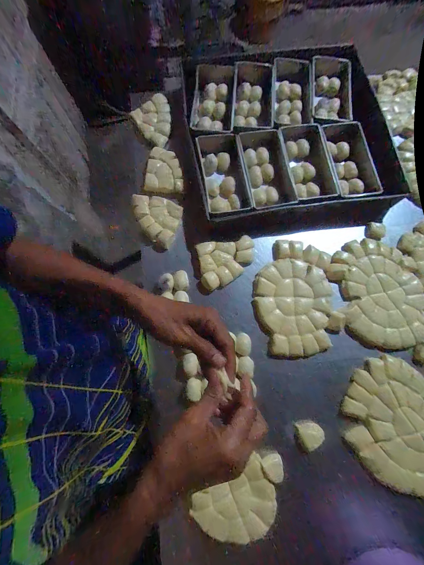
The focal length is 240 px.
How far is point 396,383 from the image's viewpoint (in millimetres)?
463

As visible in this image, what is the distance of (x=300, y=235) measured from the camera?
54.3cm

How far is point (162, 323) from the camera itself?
0.946 feet

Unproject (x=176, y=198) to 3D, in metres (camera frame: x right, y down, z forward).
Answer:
(-0.084, -0.198, 0.556)

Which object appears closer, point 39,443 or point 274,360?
point 39,443

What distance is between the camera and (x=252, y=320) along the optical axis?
0.504 metres

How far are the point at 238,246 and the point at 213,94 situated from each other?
427mm

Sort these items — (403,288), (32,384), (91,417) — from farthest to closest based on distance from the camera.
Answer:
1. (403,288)
2. (91,417)
3. (32,384)

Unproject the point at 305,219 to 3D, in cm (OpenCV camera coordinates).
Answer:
(21.9, -14.6, 54.9)

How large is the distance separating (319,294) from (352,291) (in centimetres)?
7.6

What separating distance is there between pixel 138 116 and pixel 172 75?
13.3 cm

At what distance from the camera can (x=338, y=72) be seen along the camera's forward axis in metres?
0.619

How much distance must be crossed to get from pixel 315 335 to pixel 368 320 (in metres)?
0.120

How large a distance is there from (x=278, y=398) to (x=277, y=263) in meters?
0.280

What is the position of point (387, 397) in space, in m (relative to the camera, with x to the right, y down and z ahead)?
(0.342, 0.225, 0.458)

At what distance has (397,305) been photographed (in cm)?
50.7

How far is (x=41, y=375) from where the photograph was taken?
0.736ft

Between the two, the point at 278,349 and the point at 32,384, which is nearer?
the point at 32,384

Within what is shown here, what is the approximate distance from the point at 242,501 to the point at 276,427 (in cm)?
13.3

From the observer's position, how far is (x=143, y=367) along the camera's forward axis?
1.468 feet

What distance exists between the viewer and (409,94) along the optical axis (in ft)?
2.055

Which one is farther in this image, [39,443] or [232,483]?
[232,483]

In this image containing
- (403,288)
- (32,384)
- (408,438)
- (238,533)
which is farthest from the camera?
(403,288)
